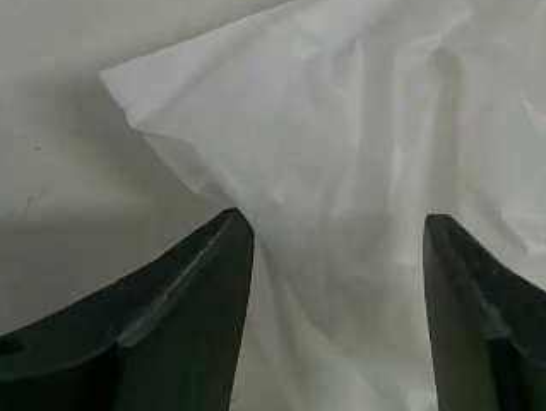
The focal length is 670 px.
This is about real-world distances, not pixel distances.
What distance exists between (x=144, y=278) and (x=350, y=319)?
0.264 ft

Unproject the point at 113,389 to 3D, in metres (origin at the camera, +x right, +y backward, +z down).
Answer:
(-0.016, -0.073, 0.019)

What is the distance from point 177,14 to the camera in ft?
0.598

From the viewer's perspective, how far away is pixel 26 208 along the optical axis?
162 millimetres

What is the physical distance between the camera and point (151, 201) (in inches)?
7.22

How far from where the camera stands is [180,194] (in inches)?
7.46

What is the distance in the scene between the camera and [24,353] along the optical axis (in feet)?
0.255

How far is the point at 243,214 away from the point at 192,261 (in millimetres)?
39

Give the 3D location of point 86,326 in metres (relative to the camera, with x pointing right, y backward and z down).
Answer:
(-0.023, -0.088, 0.015)

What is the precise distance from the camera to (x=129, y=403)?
0.077 meters

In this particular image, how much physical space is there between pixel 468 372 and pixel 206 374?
0.143ft

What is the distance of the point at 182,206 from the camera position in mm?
190

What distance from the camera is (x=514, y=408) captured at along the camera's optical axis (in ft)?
0.225

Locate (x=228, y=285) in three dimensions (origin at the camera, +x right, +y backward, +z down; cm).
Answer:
(-0.8, -13.4, 1.5)

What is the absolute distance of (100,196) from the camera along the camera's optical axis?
174mm
